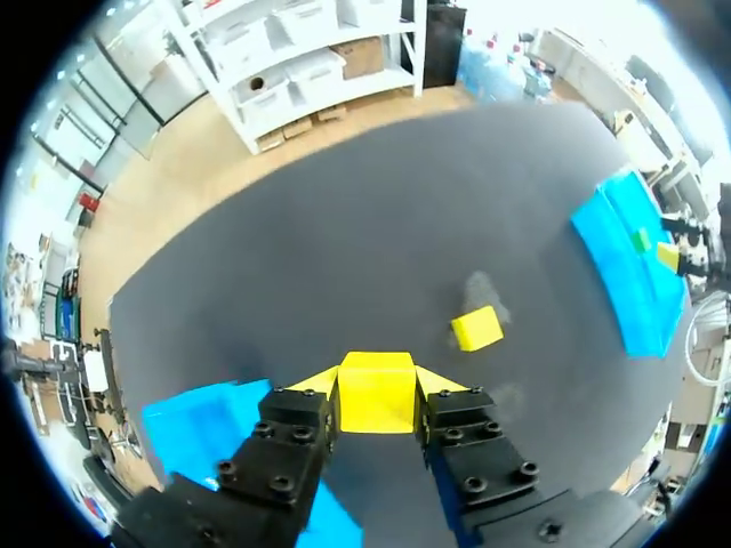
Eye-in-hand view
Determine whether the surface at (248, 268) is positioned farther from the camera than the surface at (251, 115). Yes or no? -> No.
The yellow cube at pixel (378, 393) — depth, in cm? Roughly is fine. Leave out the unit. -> 10
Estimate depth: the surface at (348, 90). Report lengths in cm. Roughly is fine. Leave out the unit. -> 107
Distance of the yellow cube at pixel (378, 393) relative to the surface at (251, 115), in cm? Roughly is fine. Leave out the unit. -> 141
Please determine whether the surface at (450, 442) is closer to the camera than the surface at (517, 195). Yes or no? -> Yes.
